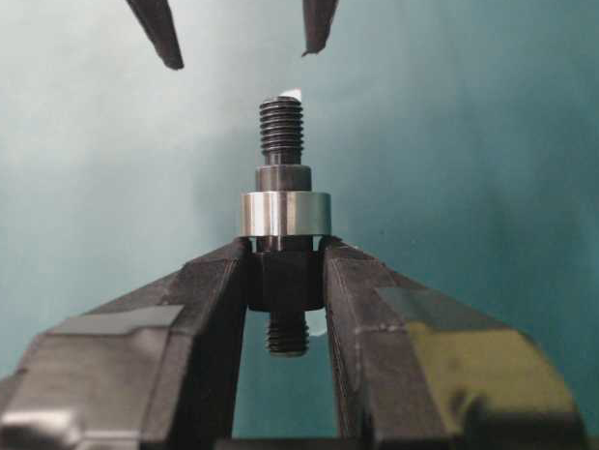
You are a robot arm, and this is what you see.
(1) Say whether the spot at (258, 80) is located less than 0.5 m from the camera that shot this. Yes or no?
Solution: Yes.
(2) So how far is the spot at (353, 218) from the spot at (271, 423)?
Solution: About 0.081 m, straight-line.
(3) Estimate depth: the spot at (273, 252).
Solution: I'd estimate 0.152 m.
